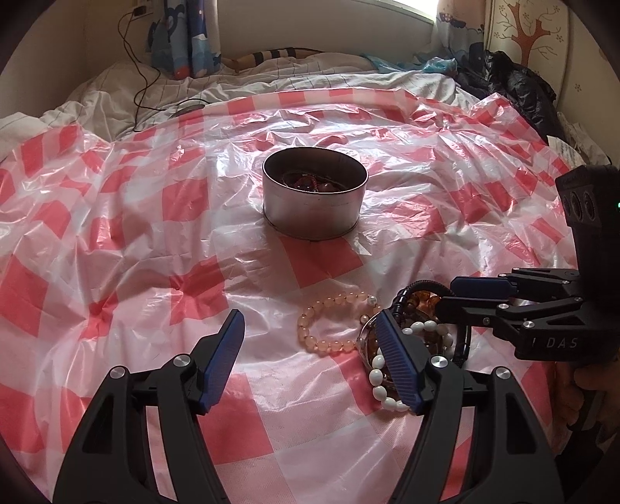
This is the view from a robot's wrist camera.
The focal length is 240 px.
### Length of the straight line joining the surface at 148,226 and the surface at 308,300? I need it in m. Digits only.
0.169

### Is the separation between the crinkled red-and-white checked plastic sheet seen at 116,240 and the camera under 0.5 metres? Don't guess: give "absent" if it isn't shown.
yes

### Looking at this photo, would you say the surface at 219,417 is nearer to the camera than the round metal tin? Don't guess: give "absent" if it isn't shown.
yes

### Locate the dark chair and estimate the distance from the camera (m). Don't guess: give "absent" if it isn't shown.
absent

